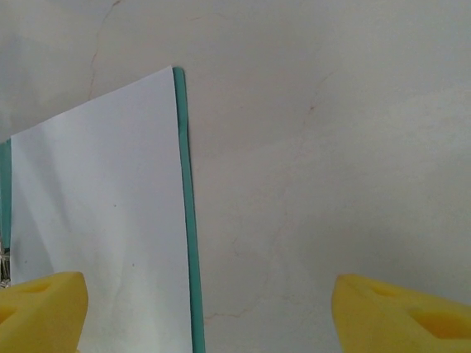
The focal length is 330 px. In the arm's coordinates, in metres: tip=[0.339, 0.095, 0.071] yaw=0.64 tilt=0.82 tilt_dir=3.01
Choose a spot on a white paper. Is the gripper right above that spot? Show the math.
White paper: at (99, 208)
Where the gripper would land: (288, 259)
Offset right in the image ≈ -0.135 m
Offset up in the image ≈ 0.017 m
Image right, in the arm's axes = (cos(yaw), sin(yaw)) = (cos(0.64), sin(0.64)) = (0.802, 0.597)
Image up, in the arm's axes = (-sin(yaw), cos(yaw)) = (-0.597, 0.802)
Move = offset right × image right + offset up × image up = -0.135 × (0.802, 0.597) + 0.017 × (-0.597, 0.802) = (-0.118, -0.067) m
New position = tip + move = (0.339, 0.095) + (-0.118, -0.067) = (0.221, 0.028) m
Length of the move = √((-0.118)² + (-0.067)²) = 0.136 m
Lined up (within 0.02 m)? 0.136 ≥ 0.02, so no
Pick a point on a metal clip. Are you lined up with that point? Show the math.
Metal clip: at (0, 259)
Where the gripper would land: (288, 259)
Offset right in the image ≈ -0.267 m
Offset up in the image ≈ -0.032 m
Image right, in the arm's axes = (cos(yaw), sin(yaw)) = (cos(0.64), sin(0.64)) = (0.802, 0.597)
Image up, in the arm's axes = (-sin(yaw), cos(yaw)) = (-0.597, 0.802)
Move = offset right × image right + offset up × image up = -0.267 × (0.802, 0.597) + (-0.032) × (-0.597, 0.802) = (-0.195, -0.185) m
New position = tip + move = (0.339, 0.095) + (-0.195, -0.185) = (0.144, -0.090) m
Length of the move = √((-0.195)² + (-0.185)²) = 0.269 m
Lined up (within 0.02 m)? 0.269 ≥ 0.02, so no
